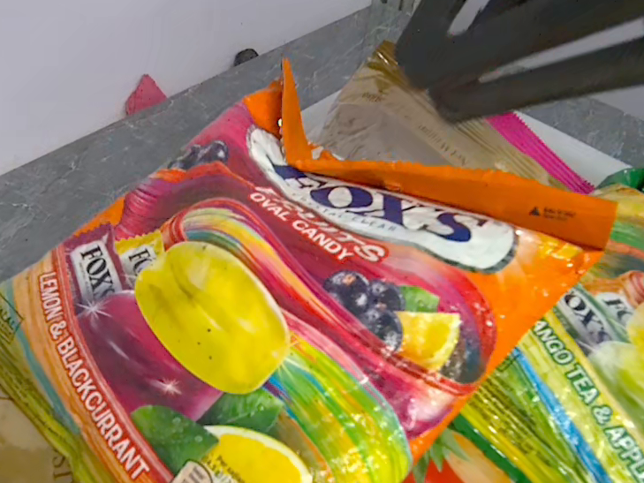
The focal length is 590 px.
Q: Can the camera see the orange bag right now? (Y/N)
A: Y
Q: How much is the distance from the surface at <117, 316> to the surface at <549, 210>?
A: around 5.1 inches
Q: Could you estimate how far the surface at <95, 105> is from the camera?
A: around 19.9 inches
